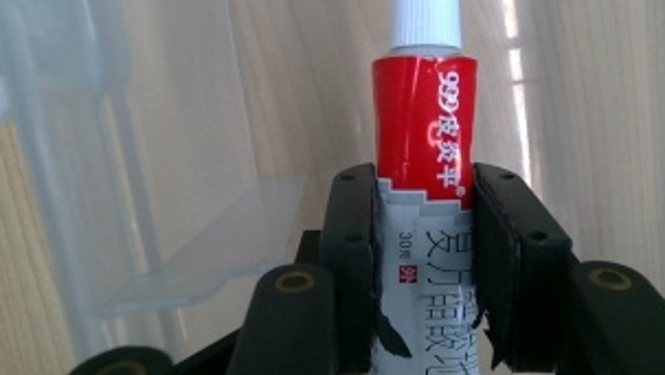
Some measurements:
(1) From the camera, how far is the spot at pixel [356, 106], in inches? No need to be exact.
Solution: Estimated at 6 in.
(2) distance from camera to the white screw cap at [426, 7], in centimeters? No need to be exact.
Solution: Looks like 8 cm.
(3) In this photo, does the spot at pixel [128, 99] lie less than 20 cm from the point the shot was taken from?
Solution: yes
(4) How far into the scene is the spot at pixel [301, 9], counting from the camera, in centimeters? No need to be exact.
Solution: Depth: 15 cm.
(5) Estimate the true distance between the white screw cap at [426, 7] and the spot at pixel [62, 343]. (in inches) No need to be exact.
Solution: They're about 6 in apart.
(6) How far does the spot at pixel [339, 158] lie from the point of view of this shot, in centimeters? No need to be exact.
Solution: The depth is 16 cm.
